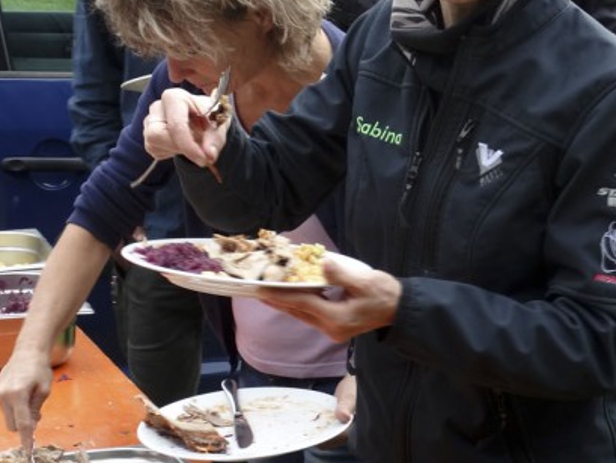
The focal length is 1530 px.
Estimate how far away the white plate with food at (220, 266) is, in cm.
226.8
